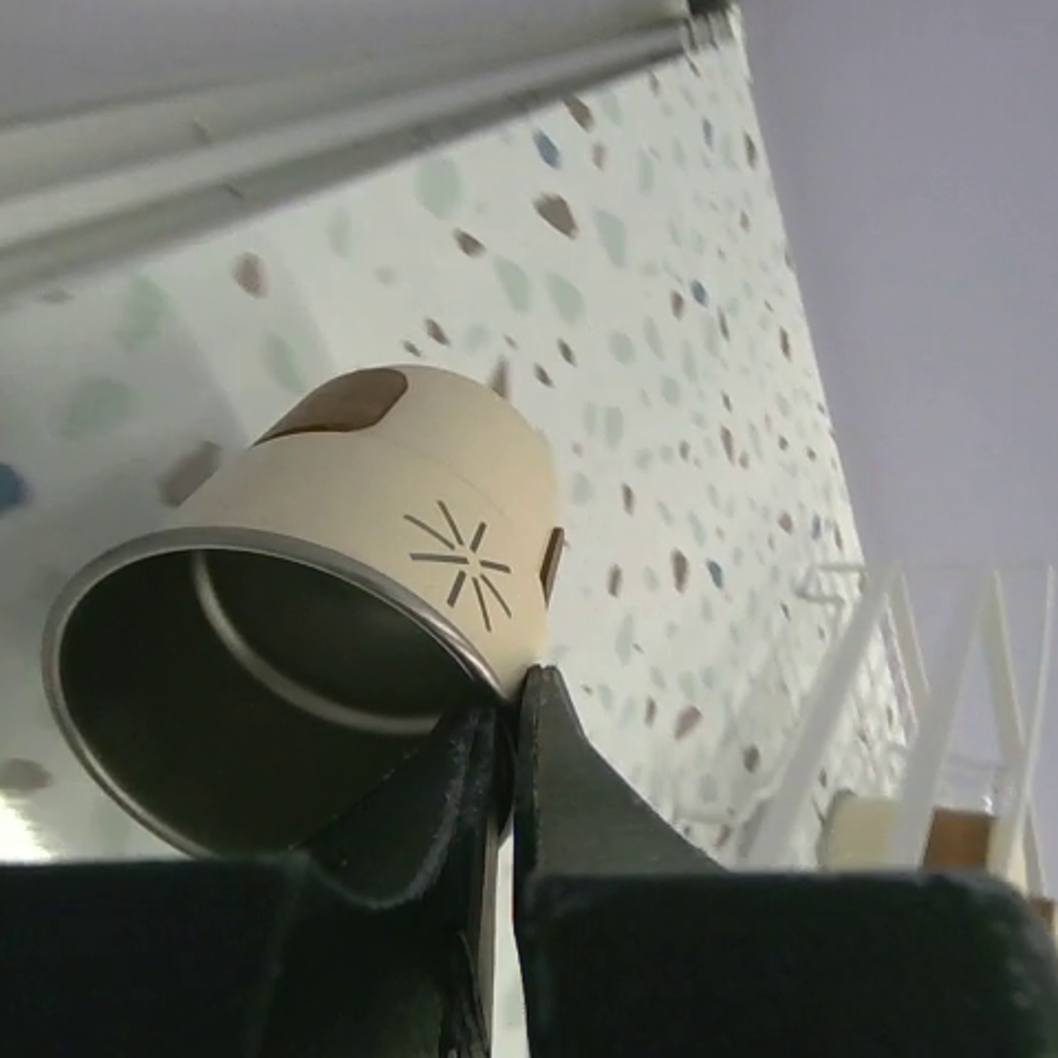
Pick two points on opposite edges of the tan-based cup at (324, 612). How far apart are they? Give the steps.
Real span ≈ 10.4 cm
Endpoints: (102, 783), (546, 442)
Span in the image = √((546 - 102)² + (783 - 442)²) = 560 px
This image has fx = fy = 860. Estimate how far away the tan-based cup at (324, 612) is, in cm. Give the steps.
Depth = focal length × real span / span in the image = 860 × 10.4 / 560 = 16.0 cm
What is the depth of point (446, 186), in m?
0.296
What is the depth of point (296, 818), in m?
0.157
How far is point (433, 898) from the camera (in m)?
0.056
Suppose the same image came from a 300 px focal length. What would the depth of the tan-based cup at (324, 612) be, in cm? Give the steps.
Depth = focal length × real span / span in the image = 300 × 10.4 / 560 = 5.6 cm
